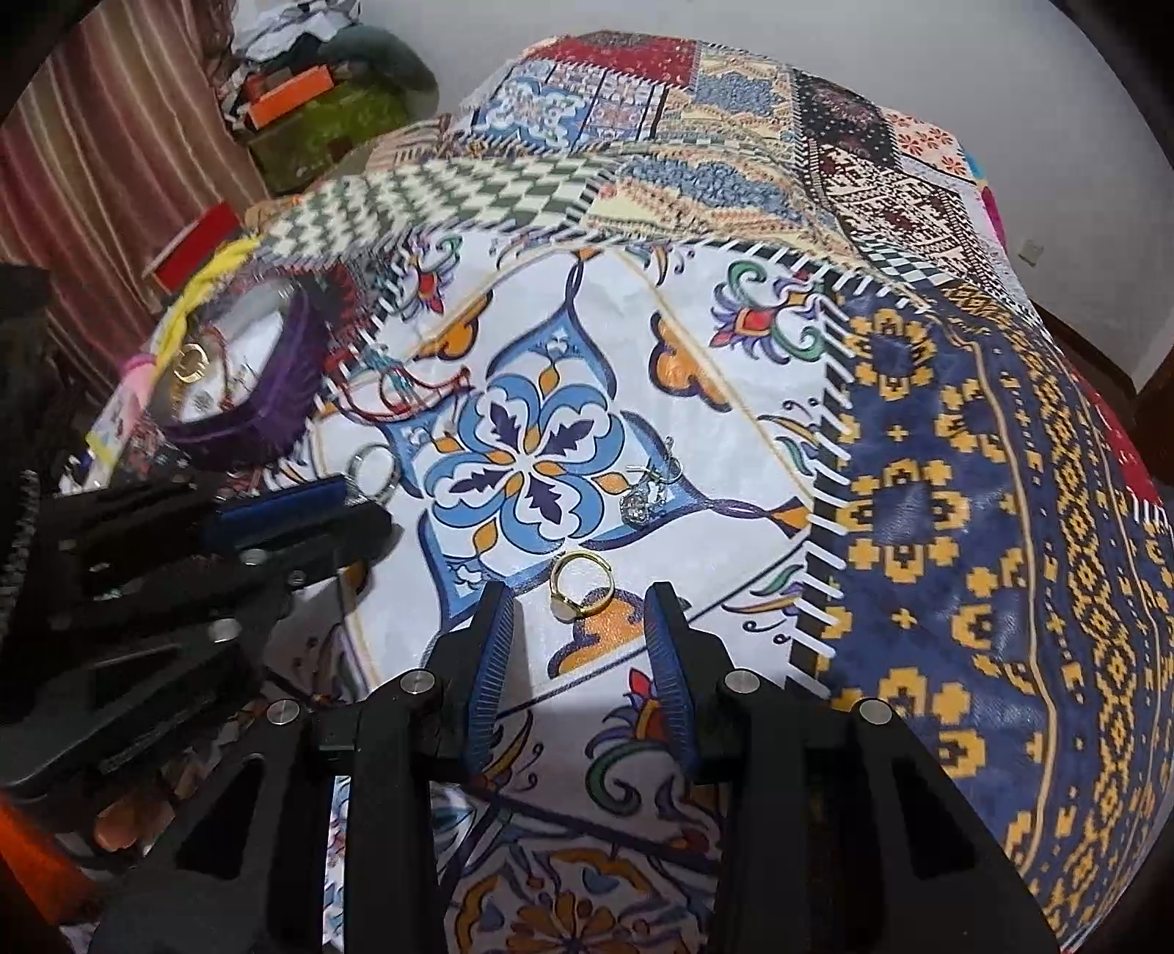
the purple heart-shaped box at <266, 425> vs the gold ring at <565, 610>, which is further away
purple heart-shaped box
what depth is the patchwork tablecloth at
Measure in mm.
147
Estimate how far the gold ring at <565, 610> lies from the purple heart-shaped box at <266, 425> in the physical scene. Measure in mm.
135
